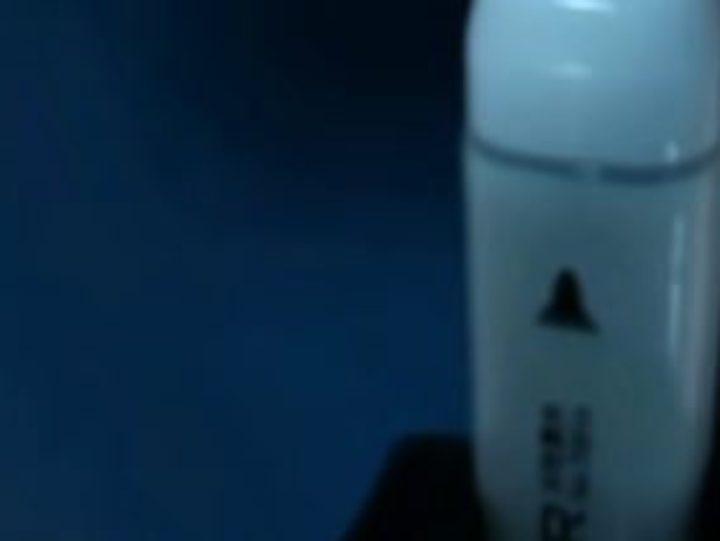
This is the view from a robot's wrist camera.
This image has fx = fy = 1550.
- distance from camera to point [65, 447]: 0.173 metres
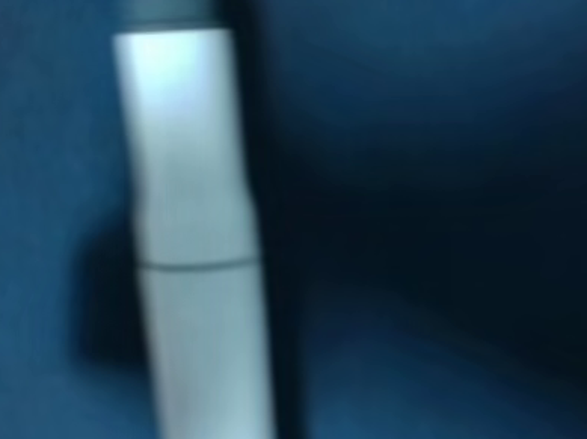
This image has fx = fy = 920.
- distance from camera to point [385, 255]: 0.136 metres
